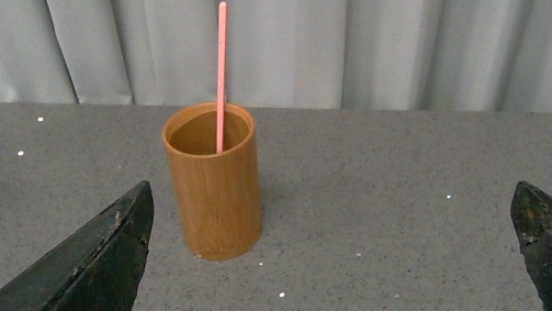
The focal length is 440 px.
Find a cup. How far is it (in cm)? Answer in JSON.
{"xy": [217, 192], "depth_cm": 37.2}
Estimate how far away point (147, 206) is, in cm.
9.6
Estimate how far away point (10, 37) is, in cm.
60.7
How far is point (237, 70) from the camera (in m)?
0.648
